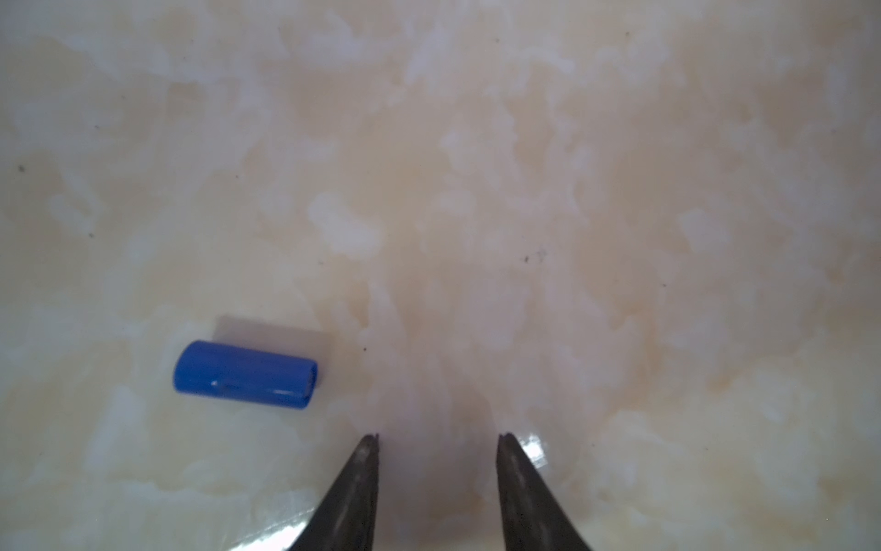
Should you shift left or right to be lined up with the blue pen cap at (218,370)?
left
Determine the vertical component, in the gripper camera image, of the blue pen cap at (218,370)'s offset from the gripper's pointing line. Report lengths in cm.
up by 2.6 centimetres
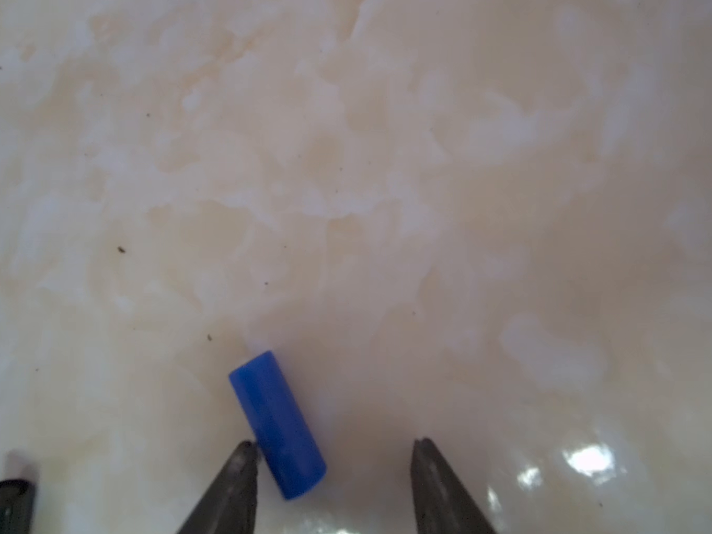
Should you shift left or right to be lined up with the black cap at (2,513)?
left
Determine the vertical component, in the gripper camera image, of the black cap at (2,513)'s offset from the gripper's pointing line. Report lengths in cm.
down by 2.4 centimetres
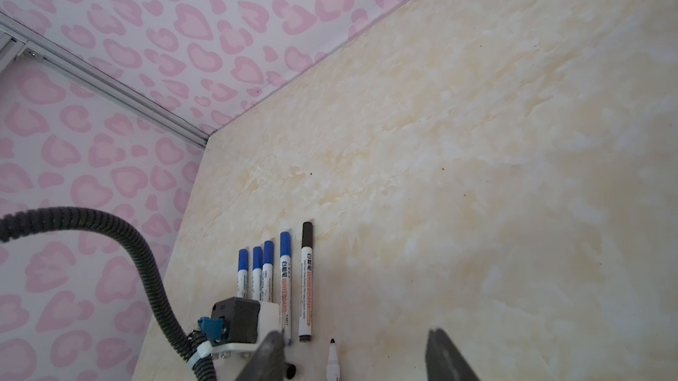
Should you shift left or right to be lined up with the black pen cap at (306,226)?
left
Determine the vertical component, in the gripper camera image, of the white pen at (333,369)'s offset from the gripper's pointing line. Report lengths in cm.
down by 21.4 centimetres
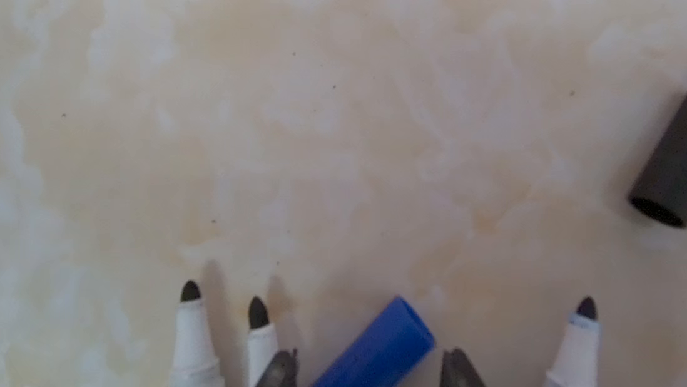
Should you shift left or right to be lined up with the black cap at (672,185)?
right
Determine the vertical component, in the gripper camera image, of the blue cap at (393,344)'s offset from the gripper's pointing line. Report lengths in cm.
up by 0.2 centimetres
